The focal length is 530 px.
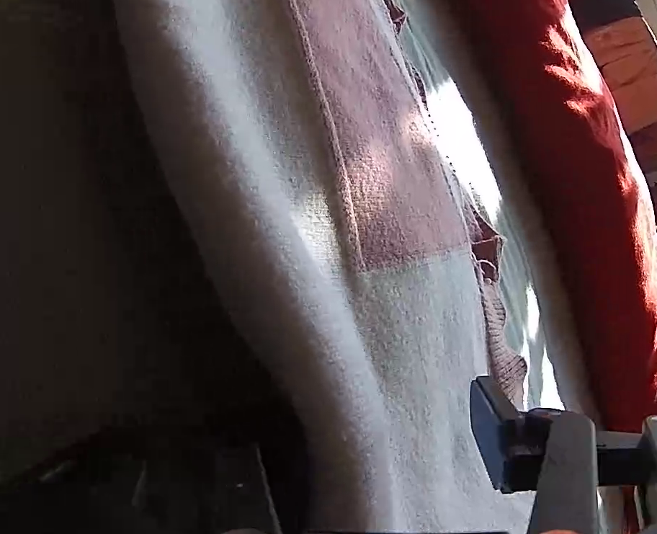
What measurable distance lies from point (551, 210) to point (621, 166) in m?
0.113

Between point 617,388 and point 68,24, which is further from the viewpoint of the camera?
point 617,388

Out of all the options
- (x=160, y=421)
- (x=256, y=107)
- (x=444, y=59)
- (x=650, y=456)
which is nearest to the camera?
(x=650, y=456)

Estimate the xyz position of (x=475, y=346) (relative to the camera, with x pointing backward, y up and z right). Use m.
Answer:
(-0.261, -0.040, 0.073)

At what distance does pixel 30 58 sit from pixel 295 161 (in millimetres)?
95

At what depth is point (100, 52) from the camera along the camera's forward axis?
0.141 m

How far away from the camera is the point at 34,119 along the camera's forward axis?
0.119m

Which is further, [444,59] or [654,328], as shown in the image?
[654,328]

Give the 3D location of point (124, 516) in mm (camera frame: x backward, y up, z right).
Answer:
(-62, -32, -28)

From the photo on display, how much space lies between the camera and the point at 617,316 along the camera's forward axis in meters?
0.591

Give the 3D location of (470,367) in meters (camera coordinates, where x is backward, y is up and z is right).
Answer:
(-0.250, -0.049, 0.067)

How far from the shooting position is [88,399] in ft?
0.368

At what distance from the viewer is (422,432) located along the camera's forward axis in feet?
0.639

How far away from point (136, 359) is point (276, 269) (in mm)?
46

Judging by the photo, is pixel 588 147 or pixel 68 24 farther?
pixel 588 147

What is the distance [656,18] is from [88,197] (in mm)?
2560

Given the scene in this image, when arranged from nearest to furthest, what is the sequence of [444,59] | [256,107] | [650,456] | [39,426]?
[650,456]
[39,426]
[256,107]
[444,59]

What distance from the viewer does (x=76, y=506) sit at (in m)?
0.063

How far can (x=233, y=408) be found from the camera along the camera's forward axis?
0.468 feet

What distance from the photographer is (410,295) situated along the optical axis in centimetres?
21.3

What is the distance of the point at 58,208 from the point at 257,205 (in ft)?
0.171

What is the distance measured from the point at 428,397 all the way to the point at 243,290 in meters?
0.121

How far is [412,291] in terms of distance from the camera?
0.705 ft
